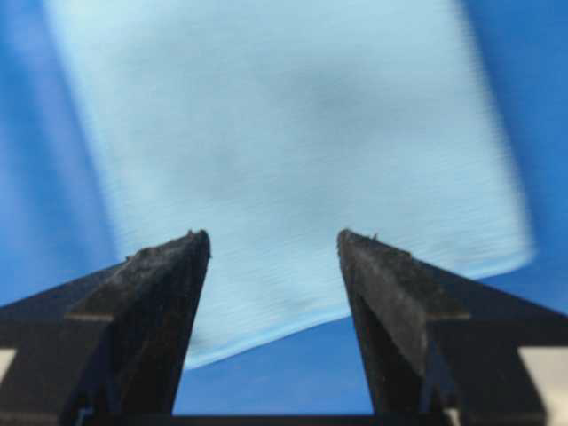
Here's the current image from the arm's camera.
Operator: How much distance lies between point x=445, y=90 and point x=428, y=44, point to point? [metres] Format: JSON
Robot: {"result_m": 0.018}
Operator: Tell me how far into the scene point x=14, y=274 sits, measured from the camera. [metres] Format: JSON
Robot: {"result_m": 0.240}
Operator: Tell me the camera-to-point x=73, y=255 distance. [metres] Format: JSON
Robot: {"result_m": 0.237}
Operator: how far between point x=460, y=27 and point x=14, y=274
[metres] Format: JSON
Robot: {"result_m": 0.203}
